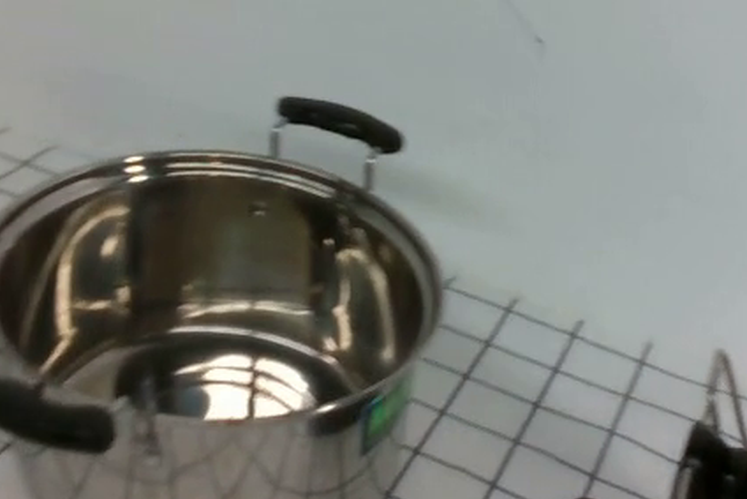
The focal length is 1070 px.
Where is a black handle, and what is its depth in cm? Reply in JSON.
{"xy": [9, 404], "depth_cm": 41.0}
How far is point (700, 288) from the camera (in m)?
0.703
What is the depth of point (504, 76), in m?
0.681
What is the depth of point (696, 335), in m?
0.724
